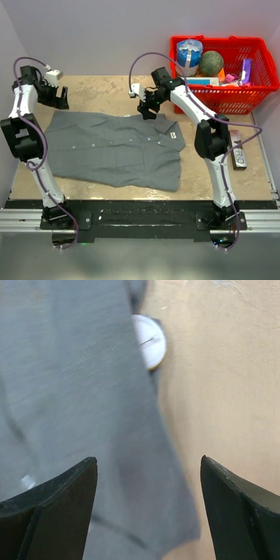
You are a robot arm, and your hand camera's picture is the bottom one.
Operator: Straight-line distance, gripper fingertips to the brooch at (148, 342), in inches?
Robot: Around 4.7 inches
